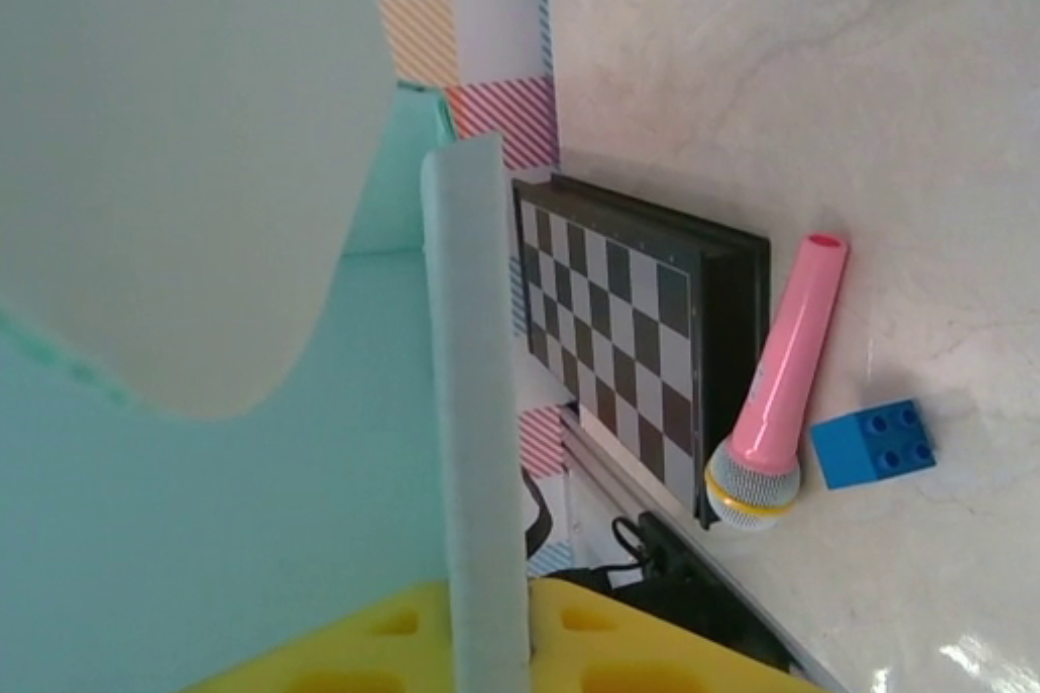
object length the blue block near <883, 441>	5 cm
